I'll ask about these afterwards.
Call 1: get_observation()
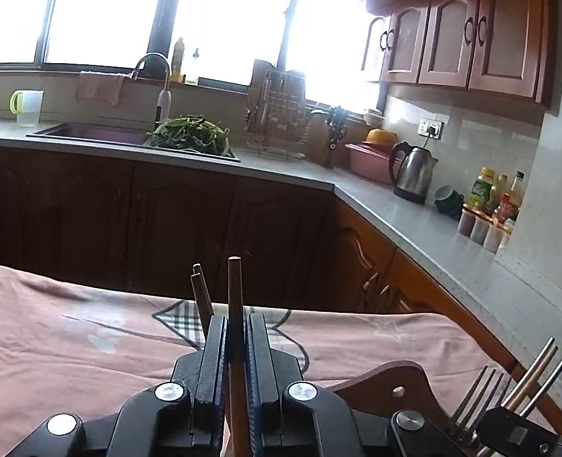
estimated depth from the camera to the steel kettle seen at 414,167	54 inches
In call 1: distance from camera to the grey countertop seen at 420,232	37 inches
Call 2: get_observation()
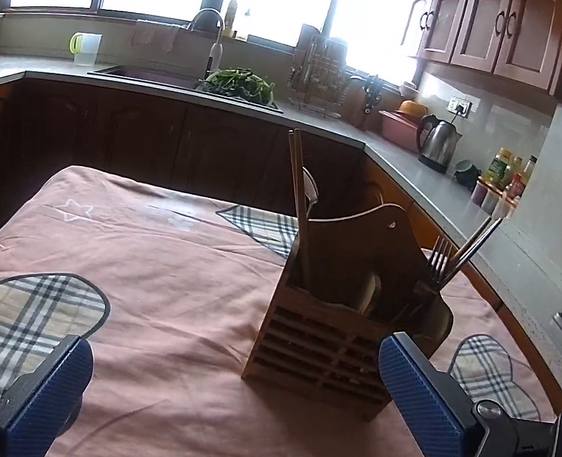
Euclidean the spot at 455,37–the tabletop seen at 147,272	60 inches
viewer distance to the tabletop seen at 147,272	15 inches
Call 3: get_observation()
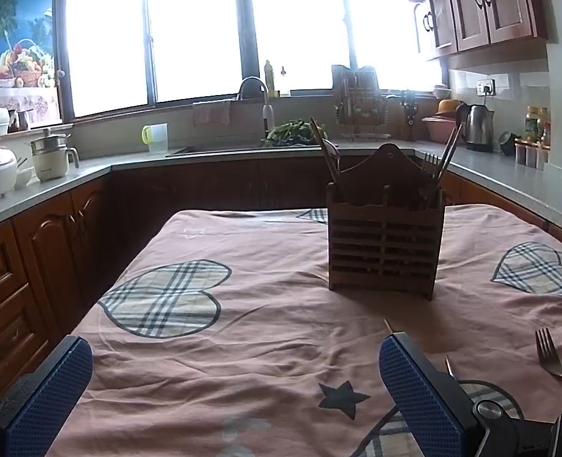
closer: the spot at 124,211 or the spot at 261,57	The spot at 124,211
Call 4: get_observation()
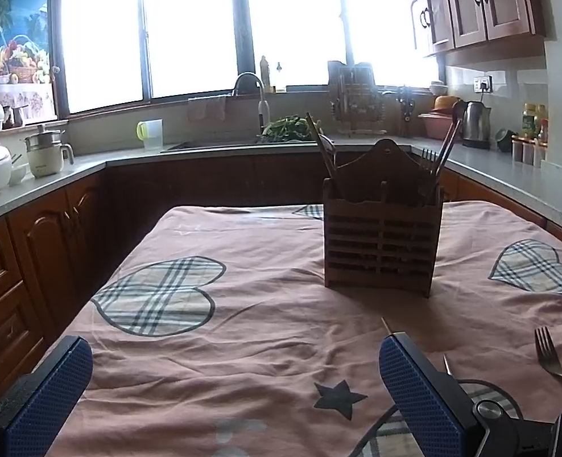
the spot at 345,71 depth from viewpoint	68 inches
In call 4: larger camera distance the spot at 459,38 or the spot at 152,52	The spot at 152,52
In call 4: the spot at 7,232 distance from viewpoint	34 inches
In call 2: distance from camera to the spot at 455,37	48 inches
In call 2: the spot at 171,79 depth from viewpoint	58 inches
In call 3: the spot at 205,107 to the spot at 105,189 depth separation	18 inches
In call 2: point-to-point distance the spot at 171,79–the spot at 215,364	59 inches
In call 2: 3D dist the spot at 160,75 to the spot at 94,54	14 inches
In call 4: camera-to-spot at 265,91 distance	76 inches
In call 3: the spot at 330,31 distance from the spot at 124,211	66 inches
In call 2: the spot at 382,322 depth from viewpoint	10 inches
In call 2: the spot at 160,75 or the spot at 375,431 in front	The spot at 375,431
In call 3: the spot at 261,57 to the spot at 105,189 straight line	51 inches
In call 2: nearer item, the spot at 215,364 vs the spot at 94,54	The spot at 215,364
